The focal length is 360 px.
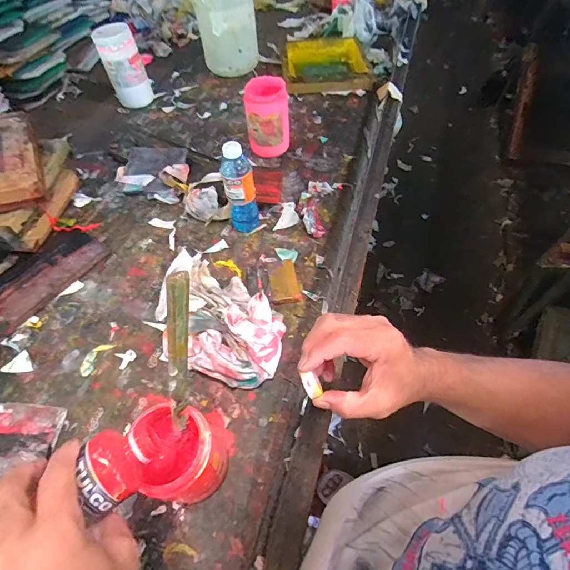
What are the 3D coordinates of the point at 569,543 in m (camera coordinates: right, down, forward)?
(0.174, 0.159, 0.219)

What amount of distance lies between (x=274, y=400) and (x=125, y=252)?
1.411 ft

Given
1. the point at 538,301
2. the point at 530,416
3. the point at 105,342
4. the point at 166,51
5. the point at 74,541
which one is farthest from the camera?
the point at 538,301

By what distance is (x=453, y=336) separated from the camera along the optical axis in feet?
5.820

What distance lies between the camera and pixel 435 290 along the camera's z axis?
1795 millimetres

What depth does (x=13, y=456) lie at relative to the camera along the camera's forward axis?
0.497 metres

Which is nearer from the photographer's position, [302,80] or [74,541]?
[74,541]

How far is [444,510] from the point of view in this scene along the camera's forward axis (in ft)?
1.058

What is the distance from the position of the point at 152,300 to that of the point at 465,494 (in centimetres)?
55.0

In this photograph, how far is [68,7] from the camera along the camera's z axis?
1.169m

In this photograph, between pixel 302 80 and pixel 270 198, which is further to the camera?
pixel 302 80

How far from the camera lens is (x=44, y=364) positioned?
23.36 inches

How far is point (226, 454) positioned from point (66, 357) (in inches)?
12.68

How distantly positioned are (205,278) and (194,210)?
0.570 ft

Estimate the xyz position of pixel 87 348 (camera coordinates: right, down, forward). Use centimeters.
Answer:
(-33.6, 10.7, 60.8)

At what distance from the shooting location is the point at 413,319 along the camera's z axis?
1.814 m

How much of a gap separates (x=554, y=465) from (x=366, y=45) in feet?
4.177

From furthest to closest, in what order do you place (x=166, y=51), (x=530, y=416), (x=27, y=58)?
(x=166, y=51) > (x=27, y=58) > (x=530, y=416)

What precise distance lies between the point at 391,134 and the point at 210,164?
0.477m

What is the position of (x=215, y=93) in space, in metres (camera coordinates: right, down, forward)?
(-0.204, -0.567, 1.055)

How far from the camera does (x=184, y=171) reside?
0.817m

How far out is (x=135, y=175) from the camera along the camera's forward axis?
0.826 metres

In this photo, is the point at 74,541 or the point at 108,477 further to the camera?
the point at 108,477
